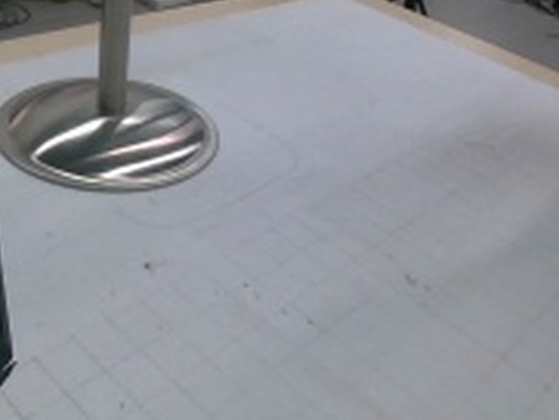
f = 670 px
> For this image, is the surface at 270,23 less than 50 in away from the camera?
yes
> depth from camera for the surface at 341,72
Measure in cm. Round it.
61 cm.
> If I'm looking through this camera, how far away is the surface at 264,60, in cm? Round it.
About 60 cm.
